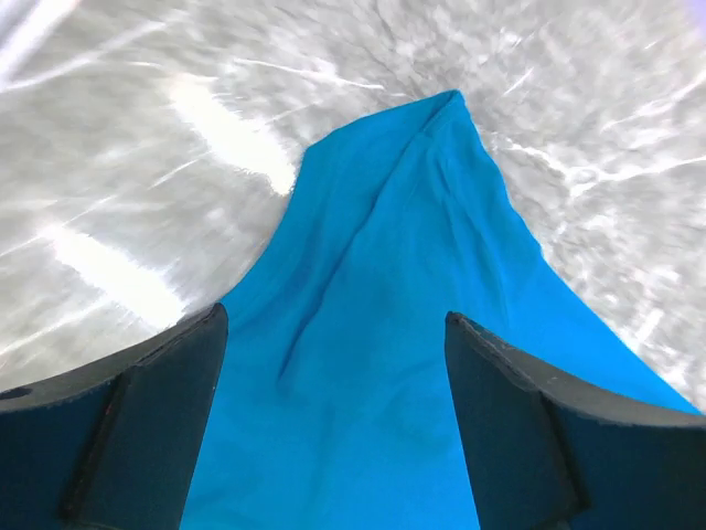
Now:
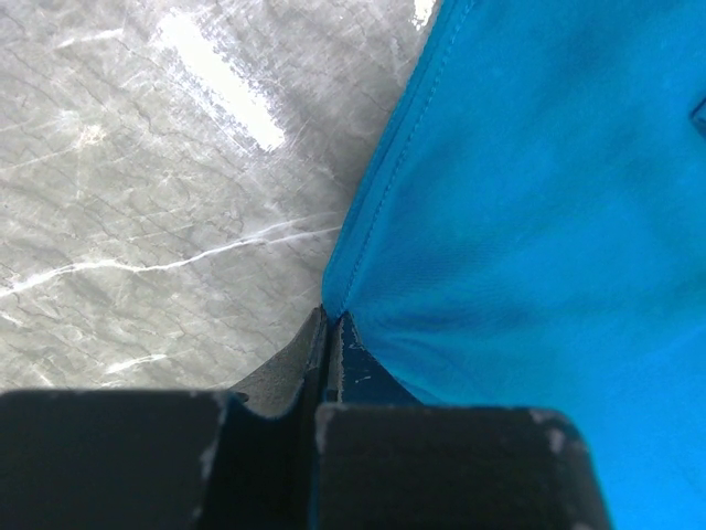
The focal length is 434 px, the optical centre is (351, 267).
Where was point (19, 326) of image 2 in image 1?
out of view
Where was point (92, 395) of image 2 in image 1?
on the gripper
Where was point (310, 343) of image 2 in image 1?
on the gripper
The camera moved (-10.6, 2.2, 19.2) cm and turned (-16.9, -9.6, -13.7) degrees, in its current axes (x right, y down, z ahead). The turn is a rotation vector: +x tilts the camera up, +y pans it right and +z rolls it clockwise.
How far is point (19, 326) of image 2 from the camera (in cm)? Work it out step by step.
In image 1: out of view, so can't triangulate
Estimated depth ~ 16.3 cm
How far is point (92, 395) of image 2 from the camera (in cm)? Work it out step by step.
In image 1: it moves with the camera, so can't triangulate
Estimated depth ~ 3.4 cm
